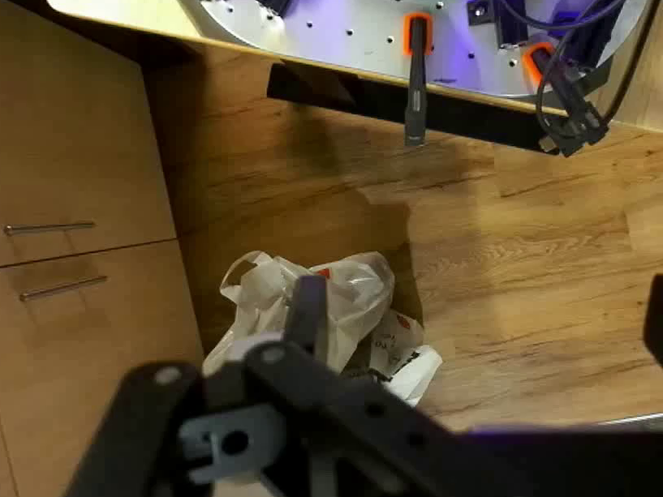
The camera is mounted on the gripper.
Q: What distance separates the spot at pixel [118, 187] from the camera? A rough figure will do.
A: about 1.21m
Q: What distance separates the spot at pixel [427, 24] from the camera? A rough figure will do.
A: about 0.43m
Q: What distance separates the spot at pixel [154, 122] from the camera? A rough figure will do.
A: about 1.48m
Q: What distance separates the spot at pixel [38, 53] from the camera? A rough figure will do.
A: about 1.02m
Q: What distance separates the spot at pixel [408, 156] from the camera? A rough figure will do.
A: about 1.40m
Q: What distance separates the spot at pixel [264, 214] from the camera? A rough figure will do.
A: about 1.46m
